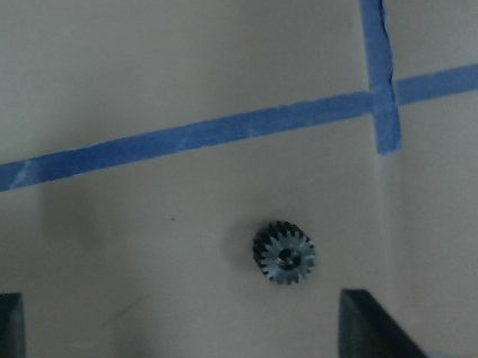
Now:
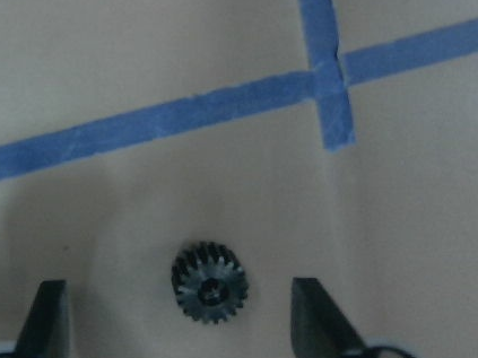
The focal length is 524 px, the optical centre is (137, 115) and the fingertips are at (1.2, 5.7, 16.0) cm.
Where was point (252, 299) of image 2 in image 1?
[318, 268]
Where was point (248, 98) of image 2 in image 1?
[321, 110]
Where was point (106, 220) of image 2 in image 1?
[206, 199]
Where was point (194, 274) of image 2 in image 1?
[274, 245]
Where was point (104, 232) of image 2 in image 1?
[203, 208]
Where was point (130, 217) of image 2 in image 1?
[223, 198]
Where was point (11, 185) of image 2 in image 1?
[136, 167]
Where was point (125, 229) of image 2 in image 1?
[219, 207]
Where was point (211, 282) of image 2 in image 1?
[286, 252]
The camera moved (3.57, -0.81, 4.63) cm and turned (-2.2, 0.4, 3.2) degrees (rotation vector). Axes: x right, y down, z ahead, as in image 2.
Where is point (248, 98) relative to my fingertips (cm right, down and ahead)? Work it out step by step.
In image 1: (321, 110)
Lens distortion: small
With the camera's turn undone = (321, 110) rotated by (2.2, -0.4, -3.2) degrees = (316, 80)
Parallax in x = 316 − 248 = 68 px
Pixels from centre = 316 − 137 = 179 px
Depth = (focal length × move right − pixels from centre × move ahead) ÷ parallax = (524 × 3.57 − 179 × 4.63) ÷ 68 = (1870.68 − 828.77) ÷ 68 = 1041.91 ÷ 68 = 15.3 cm
Right of the camera = (x − centre x) × depth ÷ focal length = (248 − 137) × 15.3 ÷ 524 = 3.2 cm
Down from the camera = (y − centre y) × depth ÷ focal length = (98 − 115) × 15.3 ÷ 524 = -0.5 cm
Offset = (right, down, depth) − fingertips = (3.2, -0.5, 15.3) − (1.2, 5.7, 16.0) = (2.0, -6.2, -0.7) cm
Is that point where the fingertips would close? no
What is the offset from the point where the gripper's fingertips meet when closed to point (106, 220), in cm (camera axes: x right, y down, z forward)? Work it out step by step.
In image 1: (206, 199)
Lens distortion: small
With the camera's turn undone = (206, 199) rotated by (2.2, -0.4, -3.2) degrees = (206, 175)
Parallax in x = 206 − 106 = 100 px
Pixels from centre = 206 − 137 = 69 px
Depth = (focal length × move right − pixels from centre × move ahead) ÷ parallax = (524 × 3.57 − 69 × 4.63) ÷ 100 = (1870.68 − 319.47) ÷ 100 = 1551.21 ÷ 100 = 15.5 cm
Right of the camera = (x − centre x) × depth ÷ focal length = (106 − 137) × 15.5 ÷ 524 = -0.9 cm
Down from the camera = (y − centre y) × depth ÷ focal length = (220 − 115) × 15.5 ÷ 524 = 3.1 cm
Offset = (right, down, depth) − fingertips = (-0.9, 3.1, 15.5) − (1.2, 5.7, 16.0) = (-2.1, -2.6, -0.5) cm
Is that point where the fingertips would close? no
